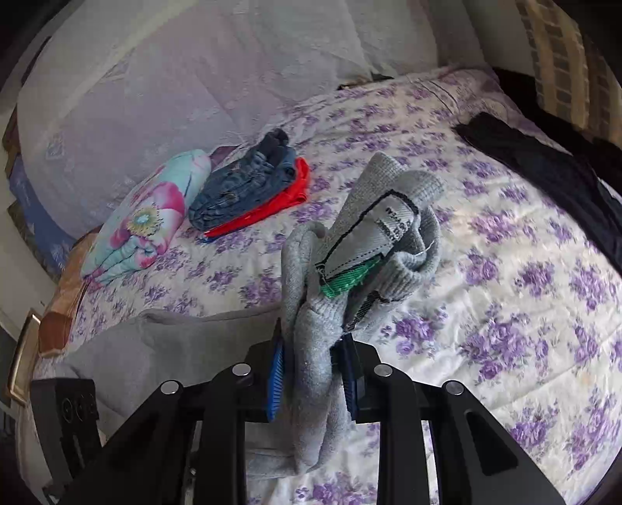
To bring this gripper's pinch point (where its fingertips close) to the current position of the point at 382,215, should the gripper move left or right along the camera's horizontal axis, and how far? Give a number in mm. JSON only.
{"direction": "right", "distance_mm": 26}

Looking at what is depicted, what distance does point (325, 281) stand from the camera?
9.9 cm

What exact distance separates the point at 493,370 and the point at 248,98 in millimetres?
815

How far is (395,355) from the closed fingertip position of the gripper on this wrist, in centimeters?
10.5

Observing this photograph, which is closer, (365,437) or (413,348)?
(365,437)

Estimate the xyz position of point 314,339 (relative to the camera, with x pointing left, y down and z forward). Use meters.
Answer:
(-0.001, 0.031, 0.099)

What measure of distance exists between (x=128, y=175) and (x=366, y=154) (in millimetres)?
868

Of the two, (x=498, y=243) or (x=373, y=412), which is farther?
(x=498, y=243)

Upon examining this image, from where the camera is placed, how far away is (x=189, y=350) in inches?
9.76

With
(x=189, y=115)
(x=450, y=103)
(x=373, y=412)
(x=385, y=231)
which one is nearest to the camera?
(x=373, y=412)

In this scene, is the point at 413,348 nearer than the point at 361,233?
No

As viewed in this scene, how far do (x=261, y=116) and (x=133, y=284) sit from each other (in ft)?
1.95

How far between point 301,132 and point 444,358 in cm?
60.7

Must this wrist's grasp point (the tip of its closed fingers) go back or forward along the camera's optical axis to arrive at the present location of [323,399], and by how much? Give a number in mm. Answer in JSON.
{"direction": "back", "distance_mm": 33}

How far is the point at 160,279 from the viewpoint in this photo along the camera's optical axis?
0.40 m

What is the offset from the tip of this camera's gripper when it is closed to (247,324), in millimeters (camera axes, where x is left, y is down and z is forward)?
(70, 26, 112)

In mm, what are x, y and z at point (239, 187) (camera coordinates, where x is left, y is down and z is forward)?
(128, -136, 394)

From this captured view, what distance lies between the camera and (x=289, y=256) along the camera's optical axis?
11.4 cm

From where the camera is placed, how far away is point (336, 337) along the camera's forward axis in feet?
0.34

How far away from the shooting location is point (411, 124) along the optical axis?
0.47 metres

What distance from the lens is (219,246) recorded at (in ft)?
1.39

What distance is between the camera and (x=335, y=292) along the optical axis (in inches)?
3.75

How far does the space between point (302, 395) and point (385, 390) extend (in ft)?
0.14

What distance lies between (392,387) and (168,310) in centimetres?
38.5

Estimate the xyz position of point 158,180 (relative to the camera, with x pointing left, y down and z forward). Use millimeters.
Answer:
(437, -240, 547)

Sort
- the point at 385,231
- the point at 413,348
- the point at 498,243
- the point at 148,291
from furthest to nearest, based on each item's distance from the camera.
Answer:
the point at 148,291 → the point at 498,243 → the point at 413,348 → the point at 385,231

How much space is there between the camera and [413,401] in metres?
0.06
